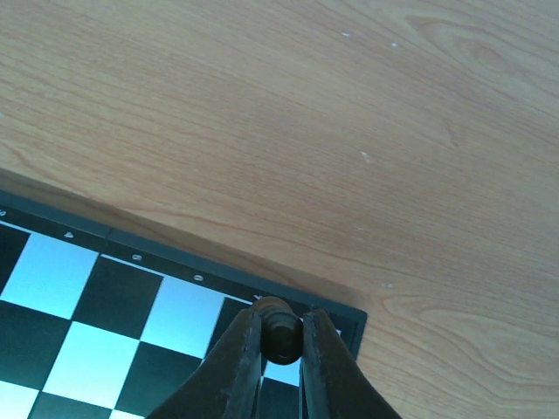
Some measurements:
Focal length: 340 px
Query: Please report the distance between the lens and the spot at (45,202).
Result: 17.7 centimetres
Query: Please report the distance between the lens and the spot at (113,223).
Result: 18.3 centimetres
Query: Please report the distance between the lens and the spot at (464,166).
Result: 23.3 centimetres
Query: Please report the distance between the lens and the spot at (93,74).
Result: 19.2 centimetres
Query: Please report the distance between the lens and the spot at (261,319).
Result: 8.6 centimetres
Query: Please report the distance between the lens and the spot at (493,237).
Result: 23.0 centimetres
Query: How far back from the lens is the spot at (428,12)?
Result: 24.5 centimetres
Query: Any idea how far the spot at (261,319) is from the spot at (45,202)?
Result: 15.2 centimetres
